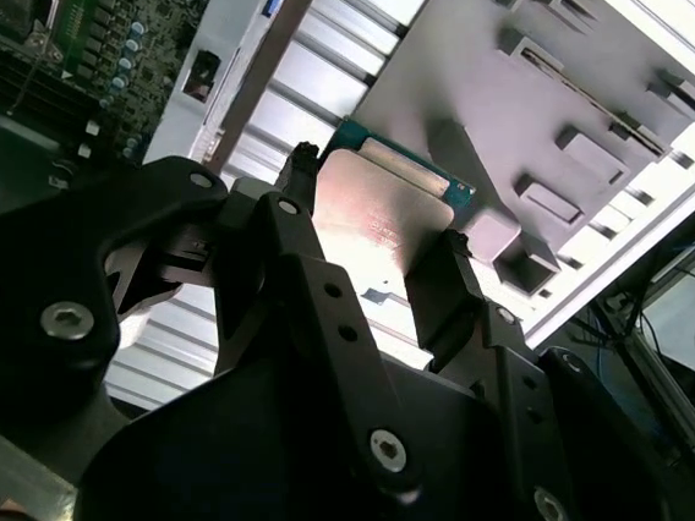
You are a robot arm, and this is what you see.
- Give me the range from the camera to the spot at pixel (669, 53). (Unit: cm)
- Somewhere near 33.6 cm.
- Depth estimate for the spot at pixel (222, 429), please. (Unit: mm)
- 64 mm or so.
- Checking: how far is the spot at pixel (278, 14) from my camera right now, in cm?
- Maybe 30.8 cm.
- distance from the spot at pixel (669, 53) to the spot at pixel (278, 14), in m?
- Approximately 0.272 m.
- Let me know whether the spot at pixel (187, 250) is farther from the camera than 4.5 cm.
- Yes
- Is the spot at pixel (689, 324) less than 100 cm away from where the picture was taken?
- No
